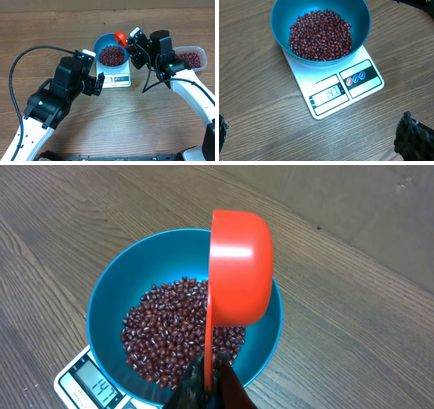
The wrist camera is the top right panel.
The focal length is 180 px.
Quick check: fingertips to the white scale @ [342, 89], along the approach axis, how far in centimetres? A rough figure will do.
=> 21
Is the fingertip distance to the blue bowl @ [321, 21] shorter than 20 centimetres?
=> no
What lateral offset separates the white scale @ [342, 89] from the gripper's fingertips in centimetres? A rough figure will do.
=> 5 to the right
